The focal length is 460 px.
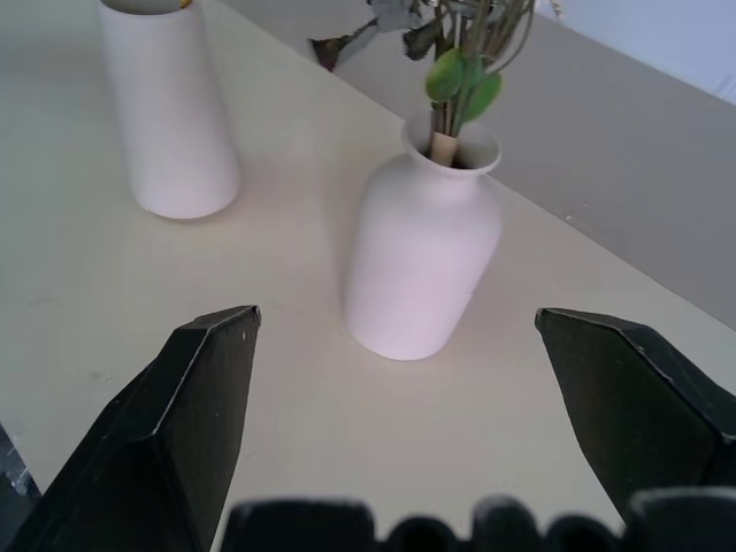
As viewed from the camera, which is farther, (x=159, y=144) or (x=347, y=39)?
(x=159, y=144)

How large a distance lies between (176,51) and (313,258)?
15.9 cm

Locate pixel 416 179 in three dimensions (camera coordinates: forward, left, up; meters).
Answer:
(0.212, -0.025, 0.044)

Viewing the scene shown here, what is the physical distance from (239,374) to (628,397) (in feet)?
0.23

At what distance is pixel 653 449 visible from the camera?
0.223 feet

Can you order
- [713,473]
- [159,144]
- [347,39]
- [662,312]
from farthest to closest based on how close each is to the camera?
1. [662,312]
2. [159,144]
3. [347,39]
4. [713,473]

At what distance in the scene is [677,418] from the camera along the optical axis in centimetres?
6.3

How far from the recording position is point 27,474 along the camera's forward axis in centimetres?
22.4

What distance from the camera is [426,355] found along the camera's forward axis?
0.30 metres

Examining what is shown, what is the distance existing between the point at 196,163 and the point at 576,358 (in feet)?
0.94

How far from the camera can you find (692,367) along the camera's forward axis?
68 millimetres

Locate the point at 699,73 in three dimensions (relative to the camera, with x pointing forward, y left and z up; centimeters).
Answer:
(59.1, -44.1, 26.5)

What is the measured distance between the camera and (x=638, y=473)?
71 millimetres

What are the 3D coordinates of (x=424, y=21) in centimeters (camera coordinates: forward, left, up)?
(17.6, -2.4, 9.9)

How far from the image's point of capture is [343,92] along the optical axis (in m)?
0.49

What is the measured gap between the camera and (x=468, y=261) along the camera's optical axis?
0.23 metres

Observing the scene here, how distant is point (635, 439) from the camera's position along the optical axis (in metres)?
0.07

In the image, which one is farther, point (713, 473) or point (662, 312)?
point (662, 312)

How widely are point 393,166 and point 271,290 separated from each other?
0.443ft

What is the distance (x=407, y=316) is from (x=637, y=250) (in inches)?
10.33

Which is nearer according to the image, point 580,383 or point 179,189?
point 580,383

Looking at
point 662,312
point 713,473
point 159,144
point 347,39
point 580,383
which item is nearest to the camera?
point 713,473

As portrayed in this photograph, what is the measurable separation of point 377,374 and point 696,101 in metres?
0.62
